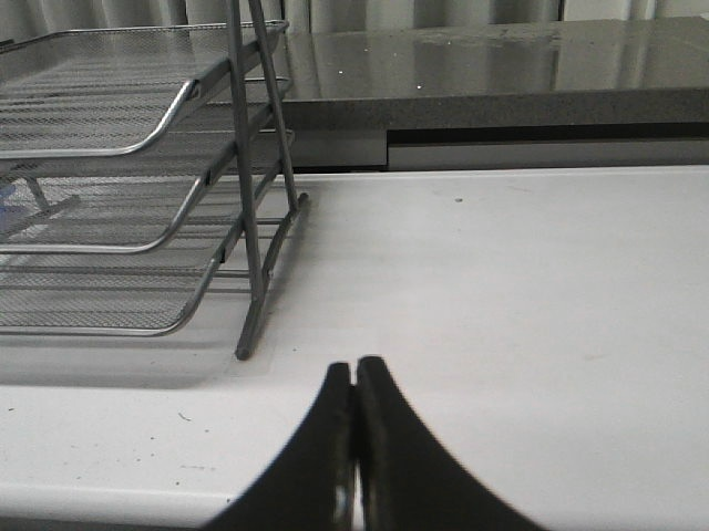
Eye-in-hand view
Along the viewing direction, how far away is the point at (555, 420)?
Seen from the camera, the point at (555, 420) lies at a depth of 0.329m.
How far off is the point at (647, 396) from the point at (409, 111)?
The distance from the point at (409, 111) to the point at (647, 396) is 0.416m.
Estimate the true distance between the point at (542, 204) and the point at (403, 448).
Measured point to point, the point at (542, 204) and the point at (403, 448) are 0.551m apart.
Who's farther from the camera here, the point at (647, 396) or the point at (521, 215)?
Seen from the camera, of the point at (647, 396) and the point at (521, 215) the further one is the point at (521, 215).
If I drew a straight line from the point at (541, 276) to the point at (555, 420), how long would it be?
The distance from the point at (541, 276) to the point at (555, 420) is 0.164m.
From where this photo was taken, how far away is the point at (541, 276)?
The point at (541, 276) lies at roughly 0.466m from the camera.
